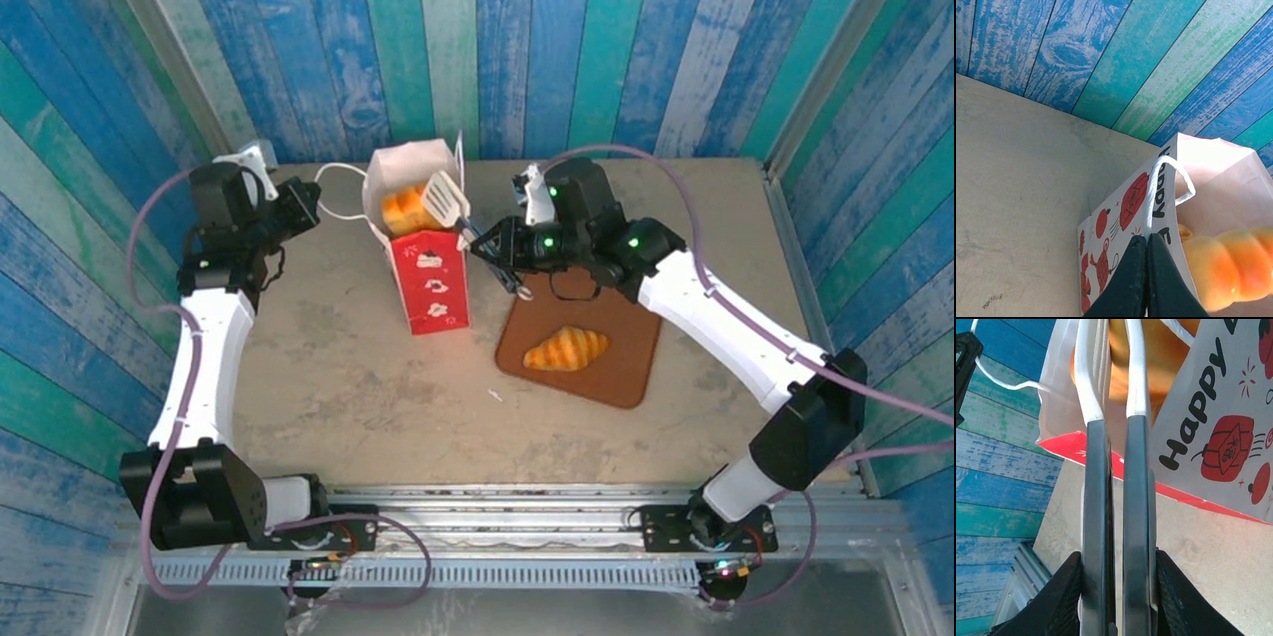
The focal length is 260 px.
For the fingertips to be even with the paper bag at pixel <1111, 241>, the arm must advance 130 millimeters.
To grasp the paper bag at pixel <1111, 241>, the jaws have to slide left.
